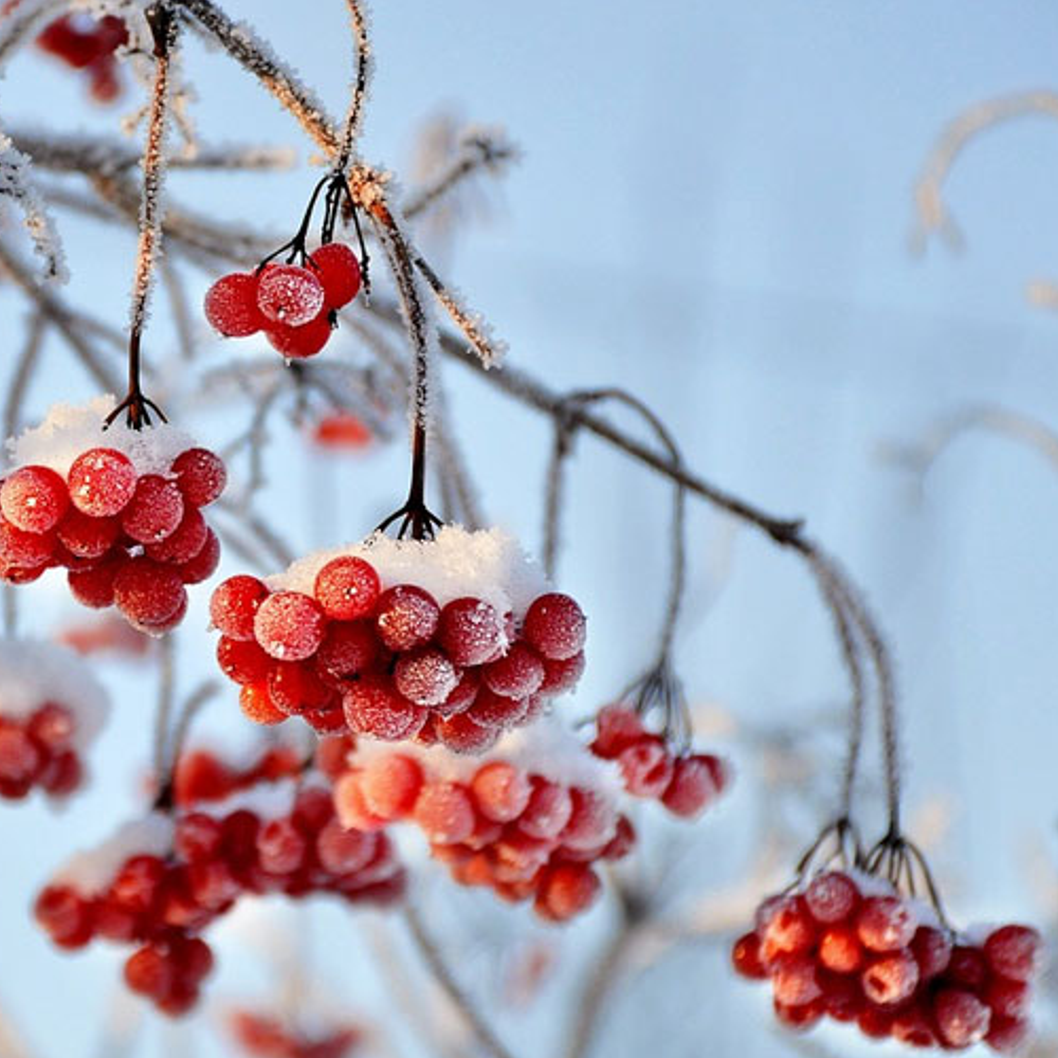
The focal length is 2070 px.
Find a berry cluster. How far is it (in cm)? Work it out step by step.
Pixel: (400, 637)
Edge pixels: (219, 642), (582, 637)
Apparent span = √((582 - 219)² + (642 - 637)²) = 363 px
True span ≈ 4.4 cm
Depth = focal length × true span / apparent span = 2070 × 4.4 / 363 = 25.1 cm
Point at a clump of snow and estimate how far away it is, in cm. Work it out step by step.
Pixel: (439, 568)
Edge pixels: (265, 578), (544, 574)
Apparent span = √((544 - 265)² + (578 - 574)²) = 279 px
True span ≈ 3.4 cm
Depth = focal length × true span / apparent span = 2070 × 3.4 / 279 = 25.2 cm
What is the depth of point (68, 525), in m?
0.25
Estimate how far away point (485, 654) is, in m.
0.24
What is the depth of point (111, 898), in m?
0.35
